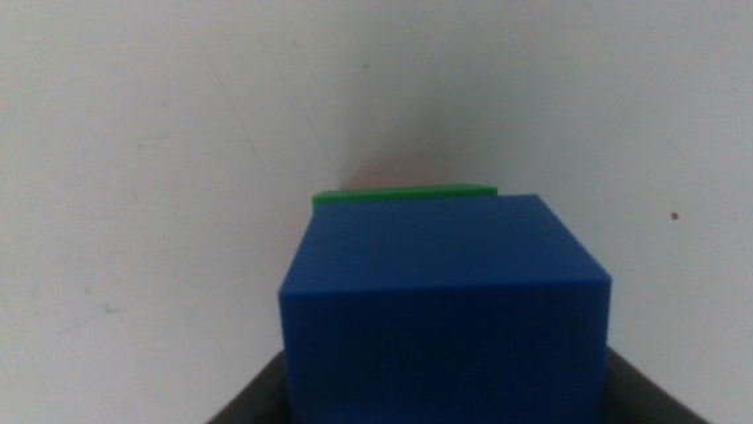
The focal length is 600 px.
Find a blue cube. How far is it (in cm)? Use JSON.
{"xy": [445, 292], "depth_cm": 10.4}
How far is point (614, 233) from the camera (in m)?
0.263
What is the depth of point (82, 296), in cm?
24.5
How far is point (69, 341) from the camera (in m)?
0.247
